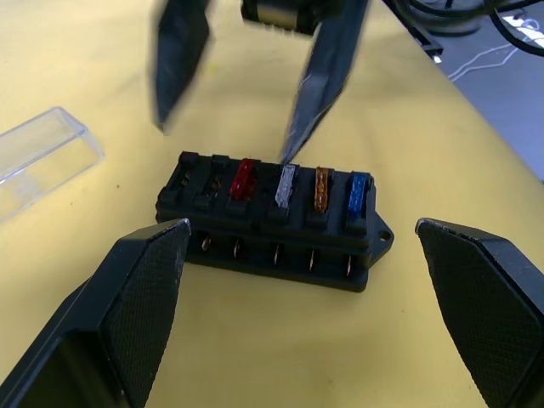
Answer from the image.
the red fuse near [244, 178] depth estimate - 0.15 m
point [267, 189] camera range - 0.15 m
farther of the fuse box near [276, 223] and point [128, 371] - the fuse box near [276, 223]
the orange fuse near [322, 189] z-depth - 0.14 m
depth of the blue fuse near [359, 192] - 0.14 m
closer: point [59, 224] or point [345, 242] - point [345, 242]
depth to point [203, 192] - 0.15 m
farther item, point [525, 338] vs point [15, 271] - point [15, 271]
